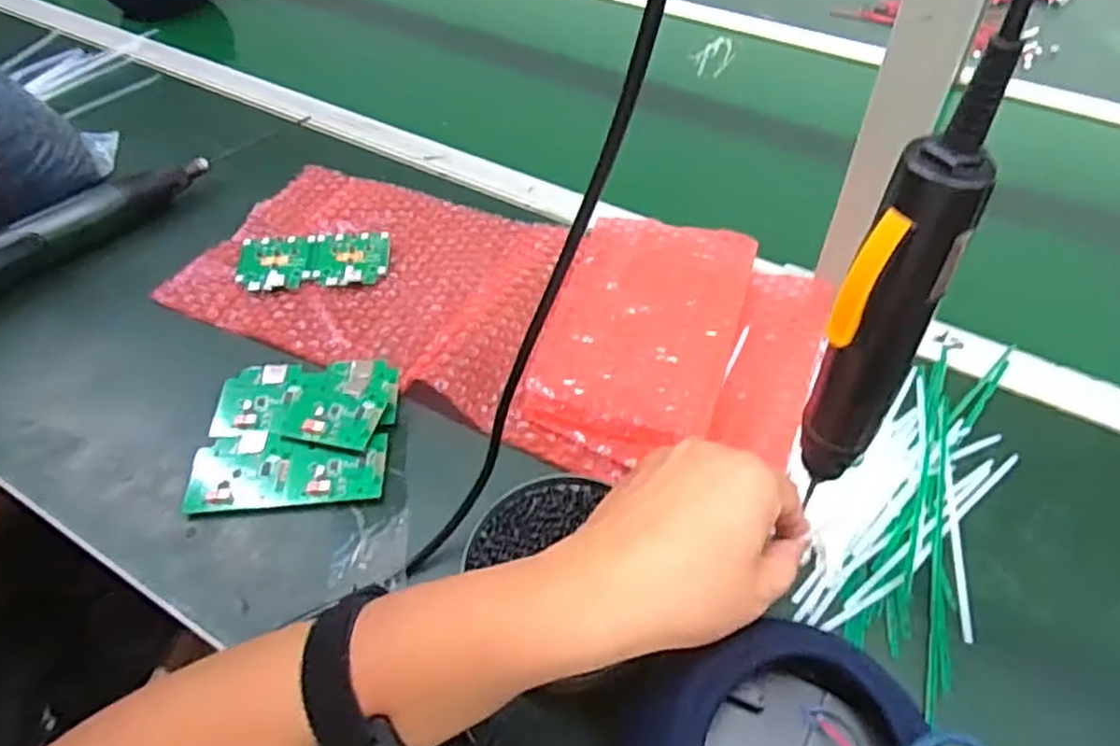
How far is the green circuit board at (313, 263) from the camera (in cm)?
58.6
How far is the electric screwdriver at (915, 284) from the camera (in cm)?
27.8
